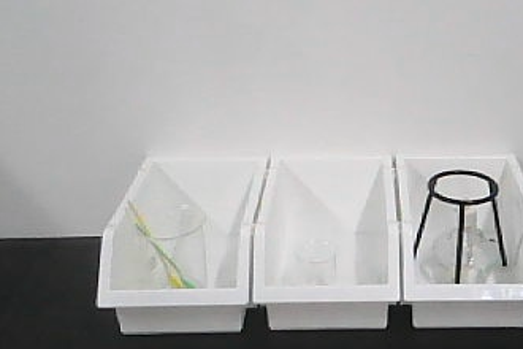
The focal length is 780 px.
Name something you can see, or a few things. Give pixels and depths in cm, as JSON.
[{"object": "black metal tripod stand", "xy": [490, 197], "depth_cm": 99.6}, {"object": "glass beaker with green stirrer", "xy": [178, 238], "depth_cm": 100.3}, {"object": "small glass beaker", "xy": [314, 259], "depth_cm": 96.6}]
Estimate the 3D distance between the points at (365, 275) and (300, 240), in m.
0.122
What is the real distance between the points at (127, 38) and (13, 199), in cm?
27.7
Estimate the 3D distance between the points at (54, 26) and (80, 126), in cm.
12.7
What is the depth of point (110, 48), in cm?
93.7
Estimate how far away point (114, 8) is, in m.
0.921
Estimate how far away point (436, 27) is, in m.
0.932
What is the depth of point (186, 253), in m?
0.975
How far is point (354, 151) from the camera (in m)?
0.997
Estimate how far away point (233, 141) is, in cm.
98.8
